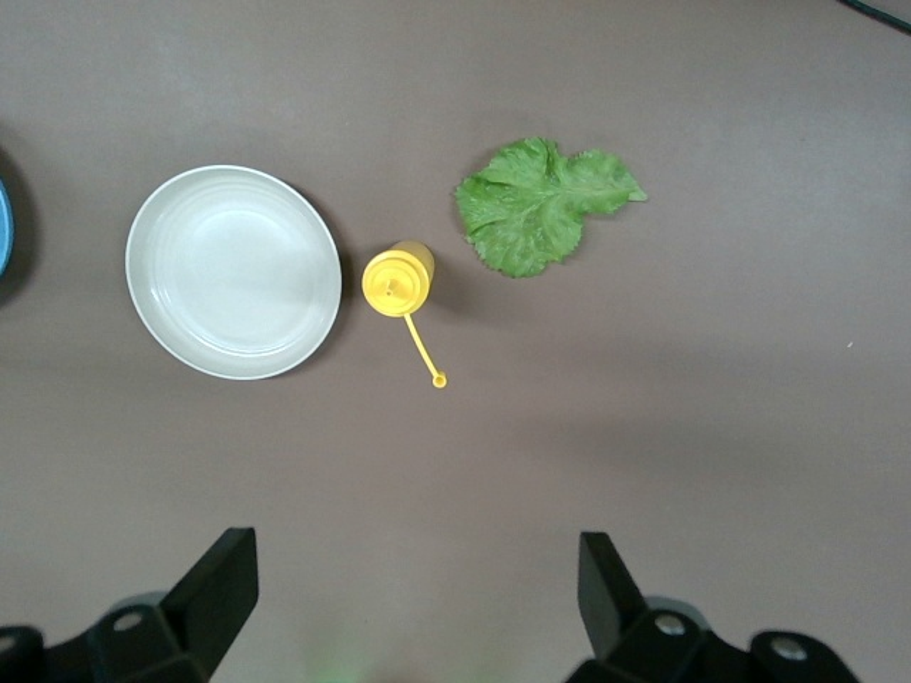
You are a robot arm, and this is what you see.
**In a right-to-left scan of the image, is the blue plate at (x=4, y=199) met before or after the midpoint?
1: after 2: before**
1

**Which side border of the image, right or left, has less space between it and the blue plate at (x=4, y=199)?
1: right 2: left**
2

